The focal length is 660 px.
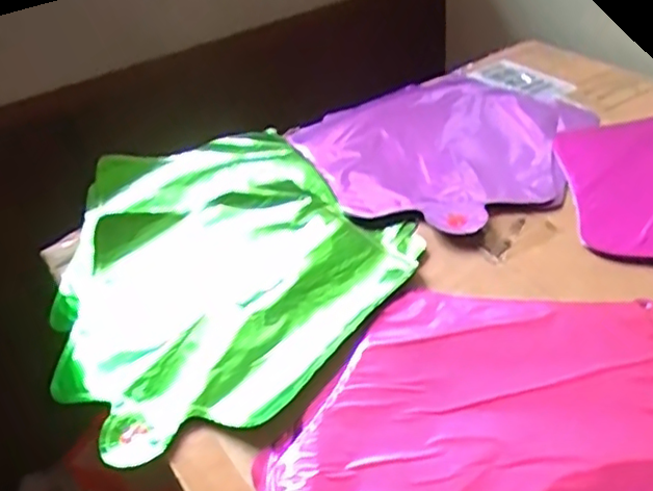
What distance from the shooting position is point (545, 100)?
0.656 metres

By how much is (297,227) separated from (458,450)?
9.22 inches

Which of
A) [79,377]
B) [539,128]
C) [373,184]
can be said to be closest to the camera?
[79,377]

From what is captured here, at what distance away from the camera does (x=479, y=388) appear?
14.43 inches

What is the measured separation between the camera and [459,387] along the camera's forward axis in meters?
0.369

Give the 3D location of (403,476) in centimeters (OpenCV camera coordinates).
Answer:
(3.9, 11.6, 32.9)

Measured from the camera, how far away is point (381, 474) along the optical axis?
0.332 meters

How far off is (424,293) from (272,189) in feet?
0.607

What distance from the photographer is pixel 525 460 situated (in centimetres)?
33.1

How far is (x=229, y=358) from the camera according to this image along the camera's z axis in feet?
1.330

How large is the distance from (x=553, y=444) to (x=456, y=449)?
0.049 metres

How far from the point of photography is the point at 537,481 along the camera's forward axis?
1.051 feet

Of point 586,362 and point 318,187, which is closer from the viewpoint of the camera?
point 586,362

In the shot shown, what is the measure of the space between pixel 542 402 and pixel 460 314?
78 mm

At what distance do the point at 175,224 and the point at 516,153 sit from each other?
29.4 centimetres

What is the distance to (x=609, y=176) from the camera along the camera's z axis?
533 millimetres

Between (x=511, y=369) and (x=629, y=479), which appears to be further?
(x=511, y=369)

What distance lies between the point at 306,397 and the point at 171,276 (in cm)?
17.7

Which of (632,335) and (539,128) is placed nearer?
(632,335)

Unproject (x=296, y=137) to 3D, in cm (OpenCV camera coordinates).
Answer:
(-2.9, -10.6, 64.8)

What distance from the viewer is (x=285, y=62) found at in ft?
3.891

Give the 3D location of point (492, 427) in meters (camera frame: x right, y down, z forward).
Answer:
(0.088, 0.096, 0.347)

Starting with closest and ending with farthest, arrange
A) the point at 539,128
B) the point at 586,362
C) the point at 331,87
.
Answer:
the point at 586,362, the point at 539,128, the point at 331,87
